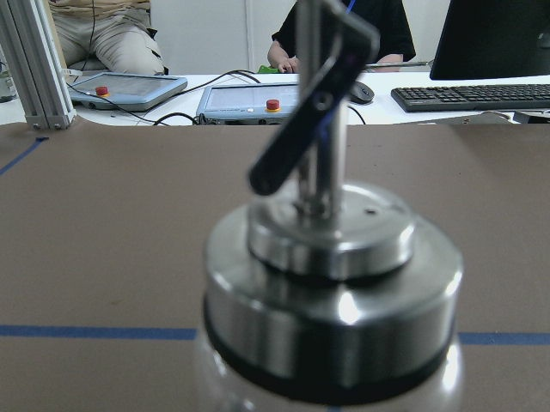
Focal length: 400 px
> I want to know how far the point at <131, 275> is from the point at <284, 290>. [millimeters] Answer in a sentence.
The straight-line distance between the point at <131, 275> and the point at <284, 290> is 242 millimeters.
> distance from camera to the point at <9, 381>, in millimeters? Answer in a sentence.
The estimated depth of the point at <9, 381> from the camera is 257 millimeters.
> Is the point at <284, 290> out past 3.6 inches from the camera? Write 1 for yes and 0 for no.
1
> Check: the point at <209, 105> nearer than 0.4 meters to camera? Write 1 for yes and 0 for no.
0
